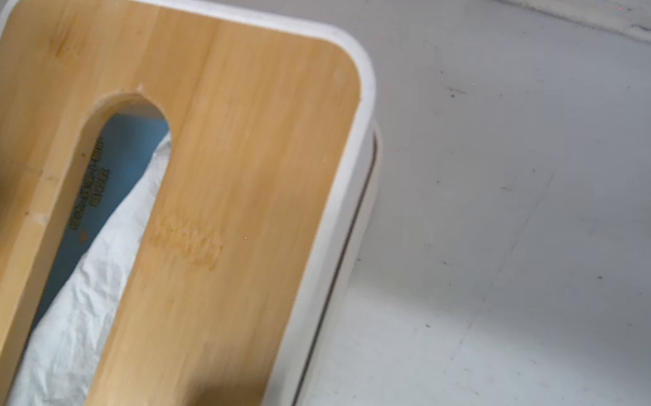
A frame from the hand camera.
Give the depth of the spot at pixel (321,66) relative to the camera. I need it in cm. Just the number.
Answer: 10.3
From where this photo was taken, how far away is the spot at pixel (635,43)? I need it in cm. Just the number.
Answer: 20.6
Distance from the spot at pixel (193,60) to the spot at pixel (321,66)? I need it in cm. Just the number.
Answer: 3.4
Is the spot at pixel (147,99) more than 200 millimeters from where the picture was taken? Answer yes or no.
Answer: no
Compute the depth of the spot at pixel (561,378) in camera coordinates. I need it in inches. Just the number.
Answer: 7.5
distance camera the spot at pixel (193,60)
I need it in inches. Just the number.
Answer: 4.2
